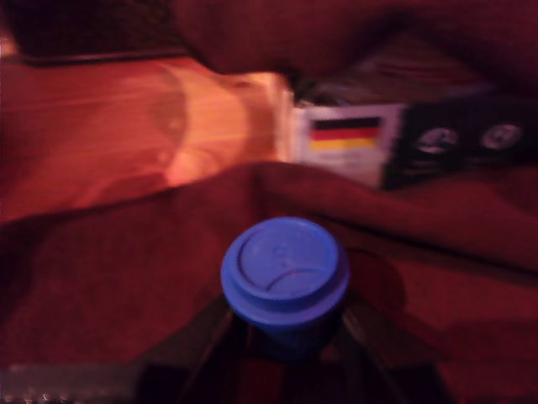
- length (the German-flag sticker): 2.6 centimeters
